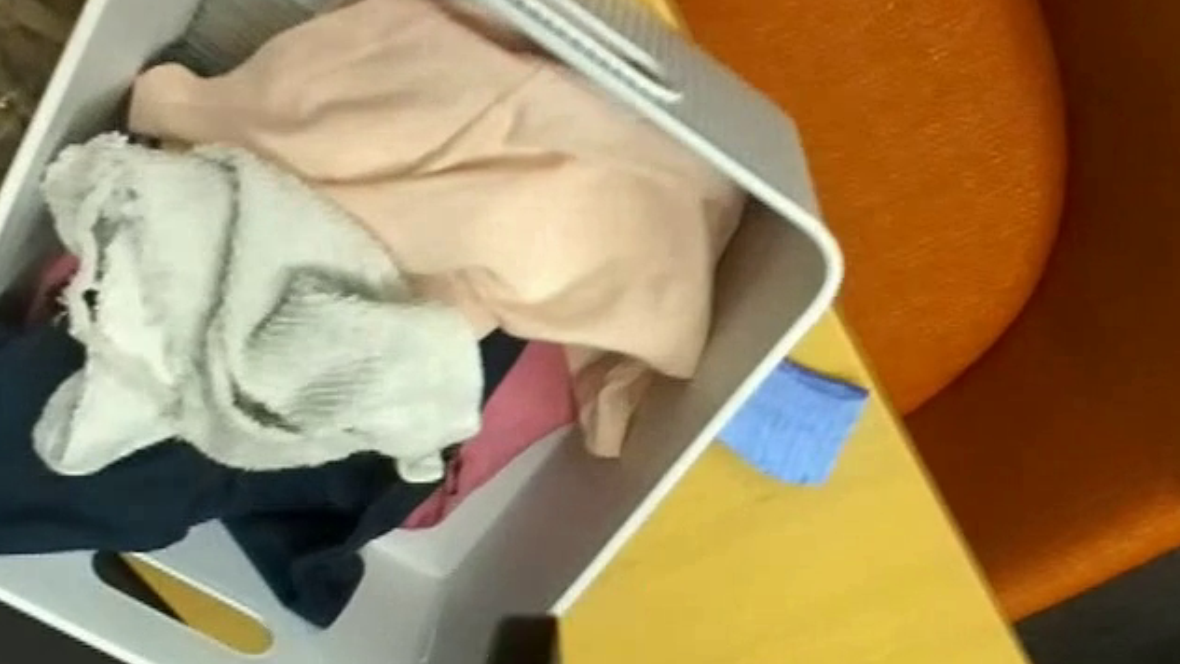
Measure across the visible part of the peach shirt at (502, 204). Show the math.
Physical span ≈ 22.7 cm
Endpoints: (270, 40), (701, 345)
Span in the image = √((701 − 270)² + (345 − 40)²) = 528 px
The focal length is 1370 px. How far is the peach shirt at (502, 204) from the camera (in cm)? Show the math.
Distance from the camera = focal length × physical span / span in the image = 1370 × 22.7 / 528 = 58.9 cm
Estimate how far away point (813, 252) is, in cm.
55.5
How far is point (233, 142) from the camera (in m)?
0.60
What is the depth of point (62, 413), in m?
0.60
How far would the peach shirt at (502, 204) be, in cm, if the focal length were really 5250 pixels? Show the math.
Distance from the camera = focal length × physical span / span in the image = 5250 × 22.7 / 528 = 225.7 cm
